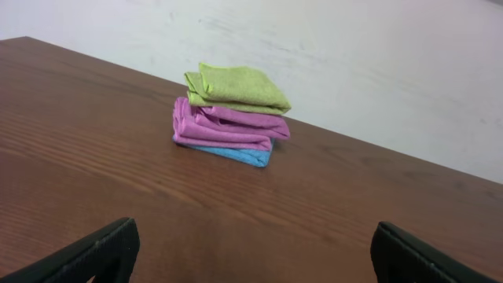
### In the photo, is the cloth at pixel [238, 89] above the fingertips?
Yes.

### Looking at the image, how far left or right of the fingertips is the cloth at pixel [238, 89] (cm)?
Left 2.3 cm.

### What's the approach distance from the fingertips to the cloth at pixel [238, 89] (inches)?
12.2 in.

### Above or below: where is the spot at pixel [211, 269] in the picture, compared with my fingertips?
Below.

